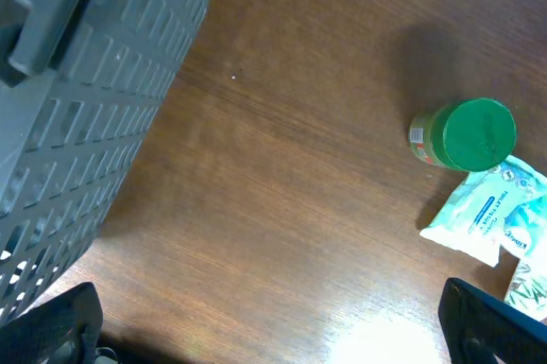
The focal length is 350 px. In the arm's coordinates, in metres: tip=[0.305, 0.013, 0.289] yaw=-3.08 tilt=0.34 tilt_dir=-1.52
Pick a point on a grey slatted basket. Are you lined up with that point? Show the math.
Grey slatted basket: pixel (67, 122)
Spot straight below the gripper: (272, 178)
Error right in the image ≈ -0.108 m
Error up in the image ≈ 0.052 m
Image right, in the arm's axes = (cos(yaw), sin(yaw)) = (cos(-3.08), sin(-3.08)) = (-0.998, -0.062)
Image up, in the arm's axes = (-sin(yaw), cos(yaw)) = (0.062, -0.998)
Move = error right × image right + error up × image up = -0.108 × (-0.998, -0.062) + 0.052 × (0.062, -0.998) = (0.111, -0.045) m
Goal = tip + move = (0.305, 0.013) + (0.111, -0.045) = (0.416, -0.032) m
Distance to move = √(0.111² + (-0.045)²) = 0.120 m
Lined up (within 0.02 m)? 0.120 ≥ 0.02, so no
